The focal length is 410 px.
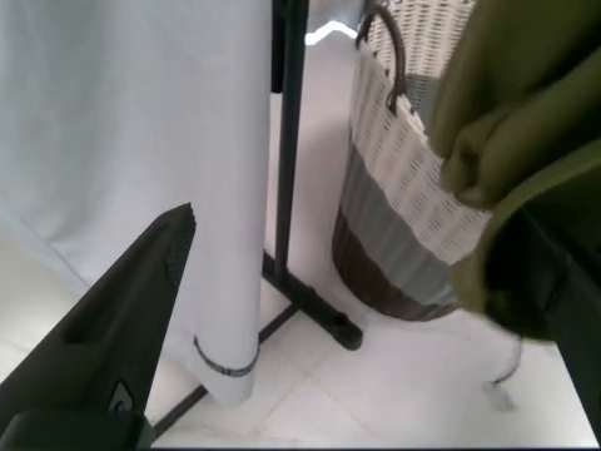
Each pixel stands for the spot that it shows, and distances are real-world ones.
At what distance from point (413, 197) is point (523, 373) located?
0.523 m

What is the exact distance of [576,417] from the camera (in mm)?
720

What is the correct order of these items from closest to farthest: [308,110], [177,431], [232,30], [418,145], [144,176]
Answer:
[232,30], [144,176], [418,145], [177,431], [308,110]

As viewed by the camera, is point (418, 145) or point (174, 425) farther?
point (174, 425)

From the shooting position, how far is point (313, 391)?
2.298 feet

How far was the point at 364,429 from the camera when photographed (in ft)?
2.195

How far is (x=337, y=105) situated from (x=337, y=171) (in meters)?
0.303

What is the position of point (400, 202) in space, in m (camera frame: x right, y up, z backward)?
(0.125, 0.029, -0.509)

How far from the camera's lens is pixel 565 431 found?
0.706 m

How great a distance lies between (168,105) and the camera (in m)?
0.244

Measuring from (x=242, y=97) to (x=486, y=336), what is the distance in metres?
0.765

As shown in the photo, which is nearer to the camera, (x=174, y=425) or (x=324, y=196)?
(x=174, y=425)

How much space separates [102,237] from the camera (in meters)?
0.346

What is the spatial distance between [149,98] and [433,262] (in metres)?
0.413

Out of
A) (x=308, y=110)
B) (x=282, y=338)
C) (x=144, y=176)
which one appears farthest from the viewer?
(x=308, y=110)

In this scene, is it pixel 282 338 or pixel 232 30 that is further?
pixel 282 338

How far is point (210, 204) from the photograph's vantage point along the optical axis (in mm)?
280

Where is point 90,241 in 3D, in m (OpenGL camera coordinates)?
(-0.178, -0.014, -0.352)

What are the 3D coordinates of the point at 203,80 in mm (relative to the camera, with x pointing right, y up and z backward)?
(-52, 78, -220)

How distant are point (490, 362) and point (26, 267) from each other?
92.9cm

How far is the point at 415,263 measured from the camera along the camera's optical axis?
22.42 inches

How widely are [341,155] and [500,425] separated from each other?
712 millimetres

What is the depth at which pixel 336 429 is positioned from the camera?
2.183 feet
